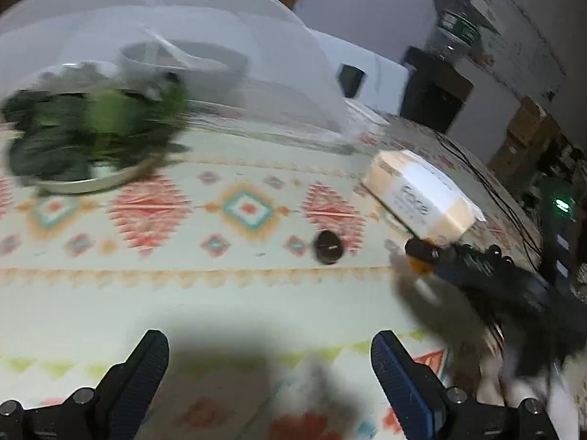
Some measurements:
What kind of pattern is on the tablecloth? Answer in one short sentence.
It has red, orange and teal diamond shapes with zigzag borders on a pale background.
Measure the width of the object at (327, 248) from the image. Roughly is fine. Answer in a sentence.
I'd estimate 1 inch.
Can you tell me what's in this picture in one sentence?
Two black gripper fingers reach over a table with a colourful patterned cloth, where there are a small dark round object, a plate of leafy greens, a sheer food cover over a bowl, and a white and tan package, with another dark device at the right.
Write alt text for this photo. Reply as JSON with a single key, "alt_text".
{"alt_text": "A robot gripper over a patterned tablecloth with a small dark round object, a plate of leafy greens and a mesh food cover."}
